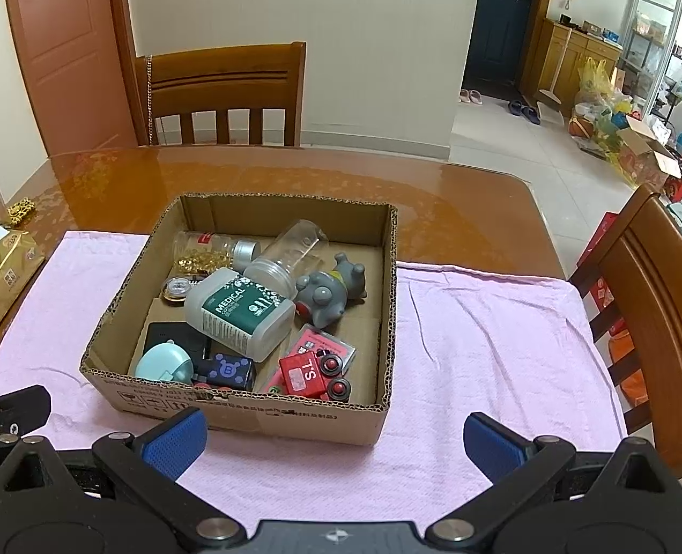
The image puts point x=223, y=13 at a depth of 1.67 meters.
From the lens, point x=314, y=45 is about 1.80 meters away.
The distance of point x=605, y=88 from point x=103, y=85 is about 3.78 meters.
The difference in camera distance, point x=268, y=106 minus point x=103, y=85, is -0.83 meters.
